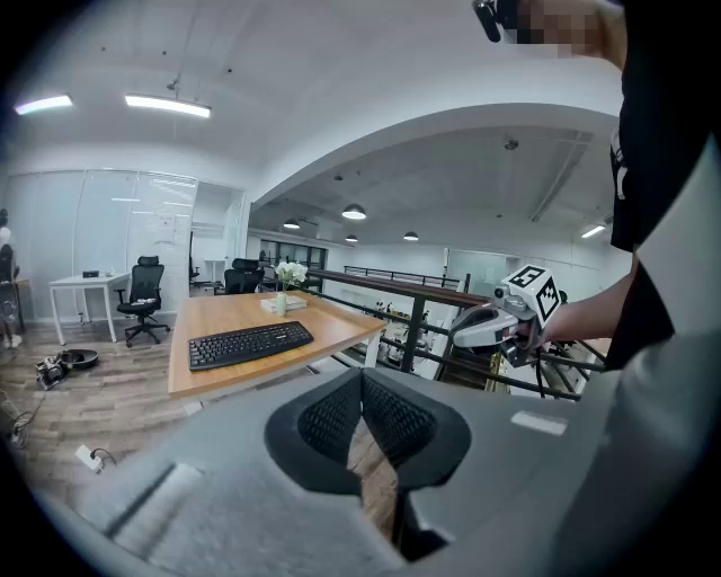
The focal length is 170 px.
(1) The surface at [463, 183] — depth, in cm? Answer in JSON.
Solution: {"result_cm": 304.4}
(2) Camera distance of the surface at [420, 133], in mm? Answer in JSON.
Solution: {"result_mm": 1030}
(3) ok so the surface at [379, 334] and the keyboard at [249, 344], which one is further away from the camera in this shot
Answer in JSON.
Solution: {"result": "surface at [379, 334]"}
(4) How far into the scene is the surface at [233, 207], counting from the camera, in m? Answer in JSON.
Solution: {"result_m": 3.123}
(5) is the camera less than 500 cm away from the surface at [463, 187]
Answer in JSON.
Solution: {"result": true}
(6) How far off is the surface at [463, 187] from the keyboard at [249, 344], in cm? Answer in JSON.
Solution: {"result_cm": 455.3}
